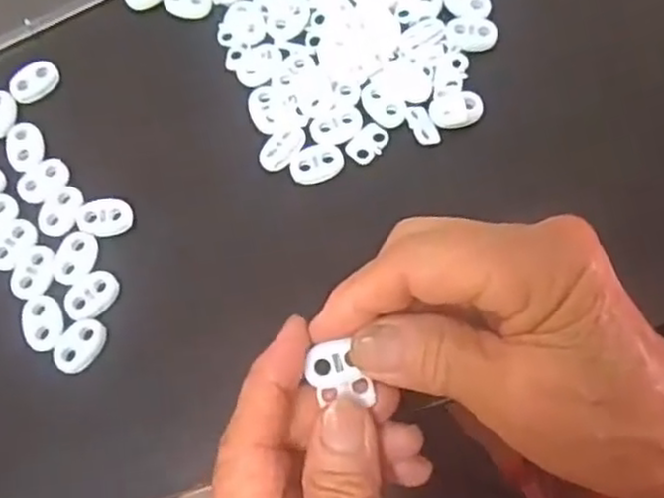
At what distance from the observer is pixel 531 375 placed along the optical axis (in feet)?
0.607

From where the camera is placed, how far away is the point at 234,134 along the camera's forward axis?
30.2 cm

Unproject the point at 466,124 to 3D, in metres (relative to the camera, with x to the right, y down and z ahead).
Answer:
(0.056, -0.052, 0.297)

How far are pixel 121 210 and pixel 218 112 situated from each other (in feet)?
0.195

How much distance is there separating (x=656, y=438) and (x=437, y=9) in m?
0.208

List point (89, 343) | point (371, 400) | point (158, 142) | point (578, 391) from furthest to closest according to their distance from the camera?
point (158, 142) > point (89, 343) > point (371, 400) > point (578, 391)

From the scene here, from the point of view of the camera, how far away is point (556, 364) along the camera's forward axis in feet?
0.605

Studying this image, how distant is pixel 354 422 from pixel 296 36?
178 mm

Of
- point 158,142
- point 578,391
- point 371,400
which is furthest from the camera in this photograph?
point 158,142

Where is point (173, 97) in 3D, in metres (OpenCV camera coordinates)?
(-0.070, -0.067, 0.312)

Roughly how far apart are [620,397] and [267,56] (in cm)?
20.8

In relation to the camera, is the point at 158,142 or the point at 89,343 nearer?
the point at 89,343

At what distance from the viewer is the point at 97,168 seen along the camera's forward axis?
0.991 feet

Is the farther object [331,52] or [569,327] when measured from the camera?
[331,52]

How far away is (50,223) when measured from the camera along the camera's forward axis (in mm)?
291

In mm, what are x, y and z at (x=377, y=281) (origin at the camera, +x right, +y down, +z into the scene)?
(13, 10, 209)

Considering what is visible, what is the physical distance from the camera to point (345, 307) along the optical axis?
8.56 inches

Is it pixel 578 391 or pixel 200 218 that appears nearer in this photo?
pixel 578 391

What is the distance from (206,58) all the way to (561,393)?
214mm

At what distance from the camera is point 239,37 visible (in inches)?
12.53

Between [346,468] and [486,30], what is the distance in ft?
0.655

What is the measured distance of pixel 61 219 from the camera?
292 millimetres

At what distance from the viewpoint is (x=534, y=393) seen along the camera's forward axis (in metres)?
0.185
